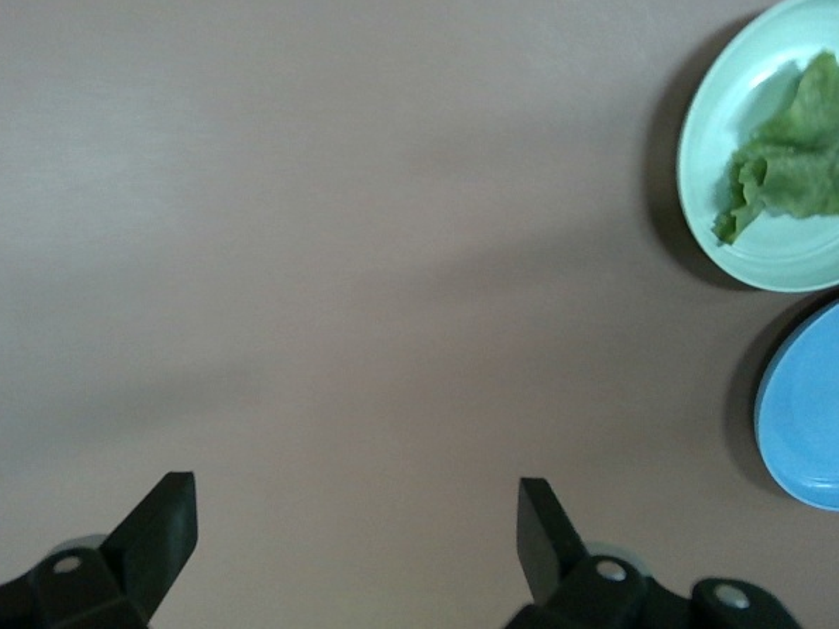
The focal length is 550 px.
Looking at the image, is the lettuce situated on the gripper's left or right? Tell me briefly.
The answer is right.
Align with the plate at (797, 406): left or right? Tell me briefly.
right
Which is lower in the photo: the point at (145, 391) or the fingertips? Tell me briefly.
The fingertips are lower in the photo.
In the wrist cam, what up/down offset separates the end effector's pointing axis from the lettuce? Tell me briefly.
It's 12.9cm up.
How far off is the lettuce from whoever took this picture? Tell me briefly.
Its depth is about 36.8cm.
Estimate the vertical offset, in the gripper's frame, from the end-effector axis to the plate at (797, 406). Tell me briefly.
Shift 5.1cm down.
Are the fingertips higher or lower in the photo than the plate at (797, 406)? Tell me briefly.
The fingertips are lower in the photo.
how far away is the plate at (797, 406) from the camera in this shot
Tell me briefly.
Roughly 43.8cm.
